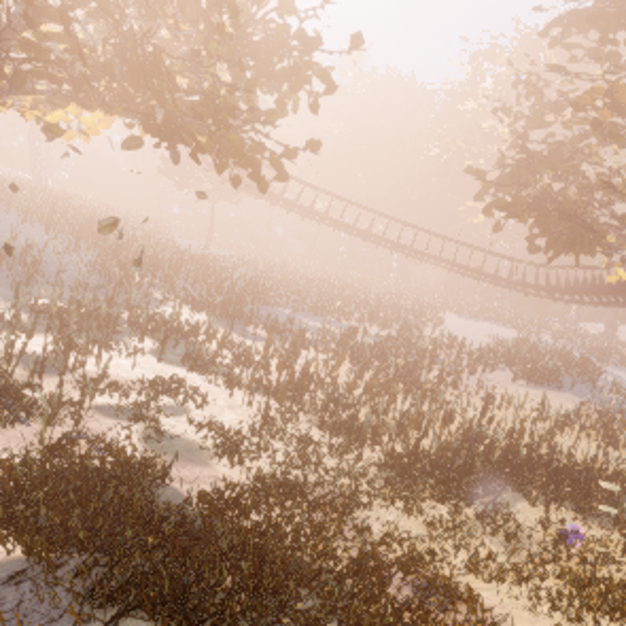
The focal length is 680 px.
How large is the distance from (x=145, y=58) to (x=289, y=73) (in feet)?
12.8

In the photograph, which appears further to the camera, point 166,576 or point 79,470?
point 79,470

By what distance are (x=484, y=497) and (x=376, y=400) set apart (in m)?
7.05

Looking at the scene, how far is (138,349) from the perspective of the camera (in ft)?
69.0

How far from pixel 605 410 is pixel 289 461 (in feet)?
55.9

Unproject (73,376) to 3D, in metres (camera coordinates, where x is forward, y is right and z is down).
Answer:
(17.46, -5.39, 1.61)

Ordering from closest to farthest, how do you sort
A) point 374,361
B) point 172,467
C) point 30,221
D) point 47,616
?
point 47,616
point 172,467
point 374,361
point 30,221

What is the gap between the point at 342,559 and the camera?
11.3 metres

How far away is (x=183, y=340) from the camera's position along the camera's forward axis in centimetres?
2379

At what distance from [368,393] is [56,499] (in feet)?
37.4

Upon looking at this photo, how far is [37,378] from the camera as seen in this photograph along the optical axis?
17.1m

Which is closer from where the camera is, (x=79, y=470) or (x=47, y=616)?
(x=47, y=616)

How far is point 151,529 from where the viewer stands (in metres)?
10.9

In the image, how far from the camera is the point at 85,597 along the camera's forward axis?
825 cm

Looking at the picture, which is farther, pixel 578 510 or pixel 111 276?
pixel 111 276

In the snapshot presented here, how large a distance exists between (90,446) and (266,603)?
19.2 ft

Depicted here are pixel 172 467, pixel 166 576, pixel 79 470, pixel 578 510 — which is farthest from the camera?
pixel 578 510

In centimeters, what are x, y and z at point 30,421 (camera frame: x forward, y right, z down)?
(1404, -508, 212)

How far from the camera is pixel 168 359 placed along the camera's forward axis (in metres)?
21.4

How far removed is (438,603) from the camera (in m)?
10.5

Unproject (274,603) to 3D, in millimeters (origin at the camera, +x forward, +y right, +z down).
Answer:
(9199, -460, 3959)

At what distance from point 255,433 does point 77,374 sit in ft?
15.8

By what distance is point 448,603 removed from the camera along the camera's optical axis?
10791 mm
